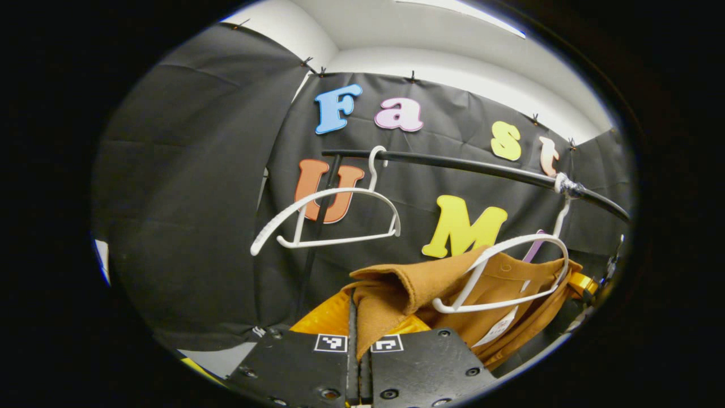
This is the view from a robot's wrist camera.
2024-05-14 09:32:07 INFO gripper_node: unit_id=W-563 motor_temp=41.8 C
Operator: Could you figure out which of the spot at pixel (362, 117) and the spot at pixel (237, 141) is farther away?
Robot: the spot at pixel (362, 117)
Operator: Which one is deeper in the image, the spot at pixel (516, 225) or the spot at (453, 164)?
Robot: the spot at pixel (516, 225)
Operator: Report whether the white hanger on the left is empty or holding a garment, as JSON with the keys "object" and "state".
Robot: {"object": "left white hanger", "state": "empty"}
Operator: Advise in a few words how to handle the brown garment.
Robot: Grip the fabric gently, avoid snagging the hanger
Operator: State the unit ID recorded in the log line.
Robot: The unit ID recorded is W-563.
Operator: So is the spot at pixel (431, 123) further from the camera than 20 inches, would you say?
Robot: yes
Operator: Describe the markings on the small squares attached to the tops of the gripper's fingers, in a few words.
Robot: Black-and-white fiducial marker patterns
